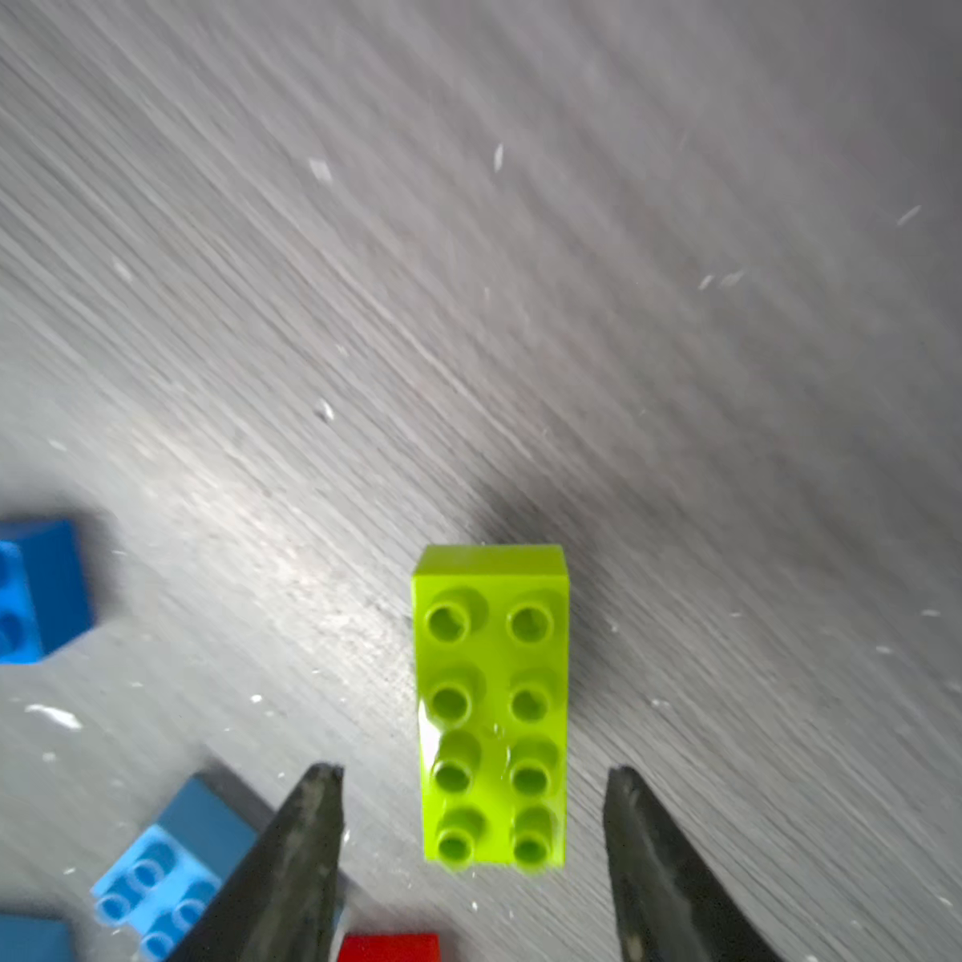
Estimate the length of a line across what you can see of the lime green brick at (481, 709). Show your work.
True span: about 3.0 cm
Edges: (418, 709), (567, 709)
Span in pixels = 567 - 418 = 149 px
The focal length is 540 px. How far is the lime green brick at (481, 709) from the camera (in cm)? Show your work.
Depth = focal length * true span / span in pixels = 540 * 3.0 / 149 = 10.9 cm
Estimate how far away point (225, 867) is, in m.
0.154
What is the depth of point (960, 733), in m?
0.145
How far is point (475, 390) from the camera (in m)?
0.137
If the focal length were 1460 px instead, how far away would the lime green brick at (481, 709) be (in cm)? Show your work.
Depth = focal length * true span / span in pixels = 1460 * 3.0 / 149 = 29.4 cm
